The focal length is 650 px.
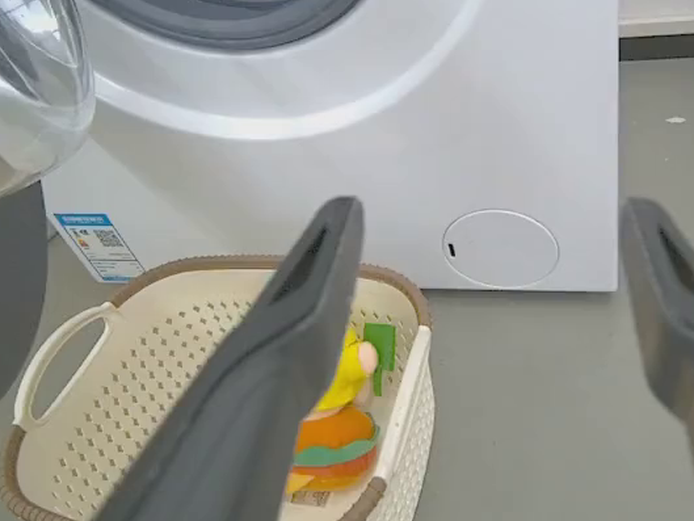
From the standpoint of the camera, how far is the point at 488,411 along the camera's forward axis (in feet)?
1.977

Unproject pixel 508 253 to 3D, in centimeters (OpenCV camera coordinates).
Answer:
(15.5, -0.6, 61.3)

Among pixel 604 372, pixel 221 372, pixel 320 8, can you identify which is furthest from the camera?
pixel 604 372

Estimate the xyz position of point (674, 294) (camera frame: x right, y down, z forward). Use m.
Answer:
(0.046, 0.005, 0.085)

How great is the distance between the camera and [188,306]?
0.649 m

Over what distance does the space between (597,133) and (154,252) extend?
19.66 inches

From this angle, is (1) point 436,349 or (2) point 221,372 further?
(1) point 436,349

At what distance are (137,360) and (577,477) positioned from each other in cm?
39.9

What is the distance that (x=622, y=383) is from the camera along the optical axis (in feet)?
1.900

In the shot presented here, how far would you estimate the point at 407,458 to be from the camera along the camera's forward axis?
0.479 m

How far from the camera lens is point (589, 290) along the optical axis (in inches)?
24.48

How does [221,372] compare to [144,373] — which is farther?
[144,373]

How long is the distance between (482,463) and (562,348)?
139 millimetres

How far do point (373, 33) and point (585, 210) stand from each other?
0.786 feet

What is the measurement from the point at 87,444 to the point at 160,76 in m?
0.312

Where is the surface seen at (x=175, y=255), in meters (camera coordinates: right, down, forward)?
(-0.182, -0.009, 0.756)

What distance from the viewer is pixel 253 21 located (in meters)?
0.531

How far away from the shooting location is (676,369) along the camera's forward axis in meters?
0.083

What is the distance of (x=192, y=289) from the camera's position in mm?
638

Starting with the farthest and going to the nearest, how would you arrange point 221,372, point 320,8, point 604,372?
point 604,372
point 320,8
point 221,372

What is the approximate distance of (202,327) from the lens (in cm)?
66.5

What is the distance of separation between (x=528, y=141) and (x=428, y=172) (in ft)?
0.316

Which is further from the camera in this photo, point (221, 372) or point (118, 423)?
point (118, 423)
